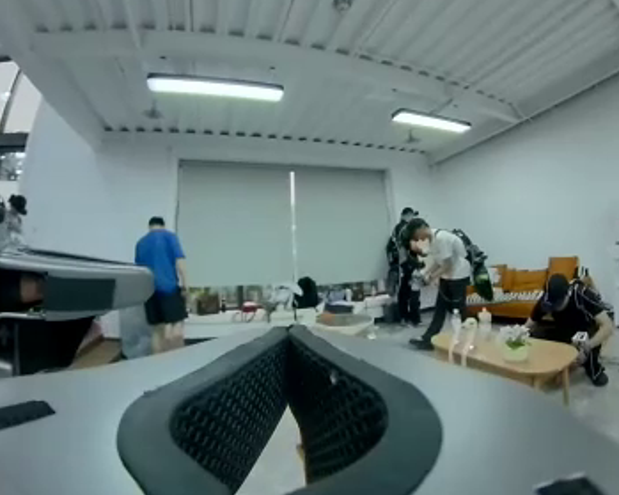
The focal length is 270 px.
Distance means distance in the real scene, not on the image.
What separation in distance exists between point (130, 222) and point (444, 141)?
4.97m

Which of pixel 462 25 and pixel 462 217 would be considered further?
pixel 462 217

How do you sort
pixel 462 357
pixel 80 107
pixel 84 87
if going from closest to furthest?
pixel 462 357, pixel 84 87, pixel 80 107

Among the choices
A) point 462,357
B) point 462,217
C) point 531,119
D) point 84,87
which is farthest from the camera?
point 462,217

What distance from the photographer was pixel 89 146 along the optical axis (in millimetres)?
2848

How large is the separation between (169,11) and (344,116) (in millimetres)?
2353

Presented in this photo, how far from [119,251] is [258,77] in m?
2.80

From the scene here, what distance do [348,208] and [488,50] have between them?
2932mm

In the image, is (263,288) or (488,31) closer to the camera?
(488,31)

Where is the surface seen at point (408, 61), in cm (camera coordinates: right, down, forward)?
(97.1, -169.9, 207.8)

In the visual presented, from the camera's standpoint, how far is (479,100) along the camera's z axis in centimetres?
258.2

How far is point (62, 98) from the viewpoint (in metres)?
1.82

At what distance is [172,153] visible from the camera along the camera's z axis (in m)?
3.29

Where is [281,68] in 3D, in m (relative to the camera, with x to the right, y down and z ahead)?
(-0.245, -1.650, 2.130)

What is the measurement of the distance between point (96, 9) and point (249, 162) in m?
2.74

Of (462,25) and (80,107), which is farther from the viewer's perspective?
(80,107)

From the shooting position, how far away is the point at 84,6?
1057 mm

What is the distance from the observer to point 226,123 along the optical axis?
10.250 feet

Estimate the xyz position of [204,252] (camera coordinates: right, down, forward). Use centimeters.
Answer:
(-146.3, 10.2, 363.2)

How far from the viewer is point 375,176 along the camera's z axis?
450.6 cm

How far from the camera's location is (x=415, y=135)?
312.7 centimetres

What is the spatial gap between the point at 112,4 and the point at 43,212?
255.8 cm

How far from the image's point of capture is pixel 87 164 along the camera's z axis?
9.430ft
